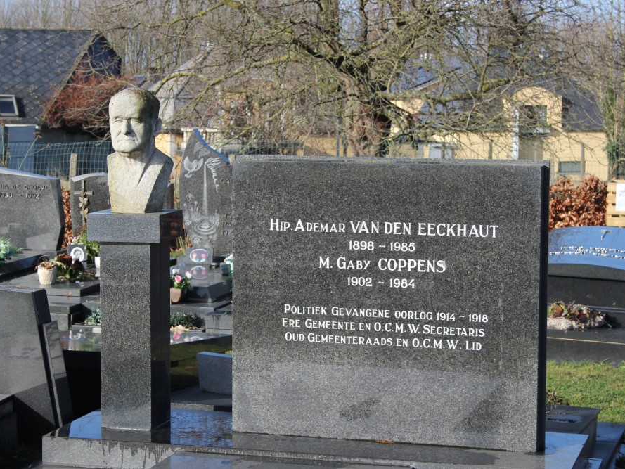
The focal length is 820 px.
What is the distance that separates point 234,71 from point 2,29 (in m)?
16.8

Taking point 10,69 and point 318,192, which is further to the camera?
point 10,69

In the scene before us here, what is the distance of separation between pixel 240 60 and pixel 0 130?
10132 millimetres

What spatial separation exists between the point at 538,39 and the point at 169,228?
10.1 m

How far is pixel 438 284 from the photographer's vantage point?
14.7 feet

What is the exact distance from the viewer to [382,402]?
456 centimetres

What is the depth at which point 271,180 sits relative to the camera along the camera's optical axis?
4.66m

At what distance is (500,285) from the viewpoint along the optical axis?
4.40 metres

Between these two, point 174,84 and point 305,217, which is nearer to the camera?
point 305,217

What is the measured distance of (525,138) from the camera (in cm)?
1354

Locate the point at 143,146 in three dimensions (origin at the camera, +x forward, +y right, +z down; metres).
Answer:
(4.85, -1.00, -0.52)

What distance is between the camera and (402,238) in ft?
14.8

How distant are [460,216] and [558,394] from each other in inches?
122

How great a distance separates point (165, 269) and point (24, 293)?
110 cm

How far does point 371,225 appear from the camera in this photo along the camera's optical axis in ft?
14.9

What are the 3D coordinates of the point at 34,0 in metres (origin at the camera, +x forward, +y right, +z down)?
(39.45, -13.39, -11.29)

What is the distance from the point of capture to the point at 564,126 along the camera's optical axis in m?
13.5

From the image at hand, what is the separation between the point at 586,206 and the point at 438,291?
11.5 m

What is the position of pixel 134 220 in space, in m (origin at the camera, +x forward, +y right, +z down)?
(4.66, -1.01, -0.08)

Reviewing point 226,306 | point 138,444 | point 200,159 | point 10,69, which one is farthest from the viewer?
point 10,69

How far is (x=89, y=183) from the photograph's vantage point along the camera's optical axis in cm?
1328

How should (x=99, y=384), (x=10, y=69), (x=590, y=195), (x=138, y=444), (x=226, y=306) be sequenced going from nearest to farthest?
1. (x=138, y=444)
2. (x=99, y=384)
3. (x=226, y=306)
4. (x=590, y=195)
5. (x=10, y=69)

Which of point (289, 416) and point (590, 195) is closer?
point (289, 416)
